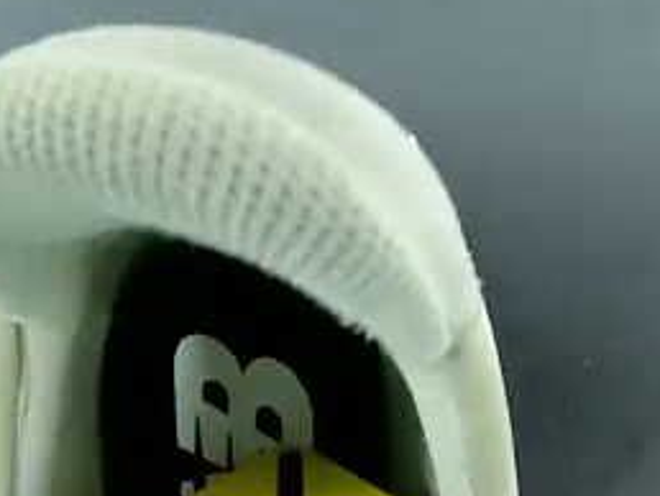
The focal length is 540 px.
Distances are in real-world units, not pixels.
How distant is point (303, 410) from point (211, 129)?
0.07 meters

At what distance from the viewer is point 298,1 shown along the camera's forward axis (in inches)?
6.18

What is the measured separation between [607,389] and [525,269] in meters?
0.04

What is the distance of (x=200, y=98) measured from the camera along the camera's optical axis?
46 millimetres

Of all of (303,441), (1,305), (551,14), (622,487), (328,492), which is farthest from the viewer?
(551,14)

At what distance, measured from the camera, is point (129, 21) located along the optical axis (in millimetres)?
156

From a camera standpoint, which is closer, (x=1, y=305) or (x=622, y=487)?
(x=1, y=305)

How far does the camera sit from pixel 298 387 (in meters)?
0.11

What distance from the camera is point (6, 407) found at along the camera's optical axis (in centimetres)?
6.5

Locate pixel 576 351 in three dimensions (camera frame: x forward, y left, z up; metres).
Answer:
(0.143, -0.071, -0.030)

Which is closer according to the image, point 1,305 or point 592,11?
point 1,305

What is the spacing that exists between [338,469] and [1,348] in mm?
64

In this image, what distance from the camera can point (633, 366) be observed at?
0.14 meters

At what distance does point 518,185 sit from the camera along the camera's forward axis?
14.9 centimetres

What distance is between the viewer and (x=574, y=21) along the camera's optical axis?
6.19 inches

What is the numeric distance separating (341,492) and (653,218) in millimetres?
128

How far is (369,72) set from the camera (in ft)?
0.50

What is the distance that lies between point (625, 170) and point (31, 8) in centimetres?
20.7

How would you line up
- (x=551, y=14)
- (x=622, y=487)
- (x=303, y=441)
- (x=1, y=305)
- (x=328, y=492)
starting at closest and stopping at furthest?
1. (x=1, y=305)
2. (x=328, y=492)
3. (x=303, y=441)
4. (x=622, y=487)
5. (x=551, y=14)

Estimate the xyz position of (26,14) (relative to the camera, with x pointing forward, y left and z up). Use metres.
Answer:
(0.157, 0.106, 0.084)

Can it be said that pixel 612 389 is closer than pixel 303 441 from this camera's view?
No

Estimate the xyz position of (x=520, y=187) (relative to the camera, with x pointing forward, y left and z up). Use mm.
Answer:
(149, -55, 17)

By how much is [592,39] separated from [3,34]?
20.4 centimetres
